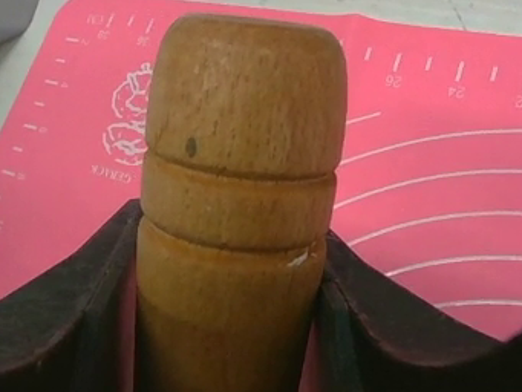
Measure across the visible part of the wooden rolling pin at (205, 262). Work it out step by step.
Physical size ≈ 2.7 cm
Endpoints: (136, 256), (320, 273)
Size in pixels = √((320 − 136)² + (273 − 256)²) = 185 px
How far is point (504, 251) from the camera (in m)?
0.174
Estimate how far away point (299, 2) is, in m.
0.231
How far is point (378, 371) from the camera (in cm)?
6.3
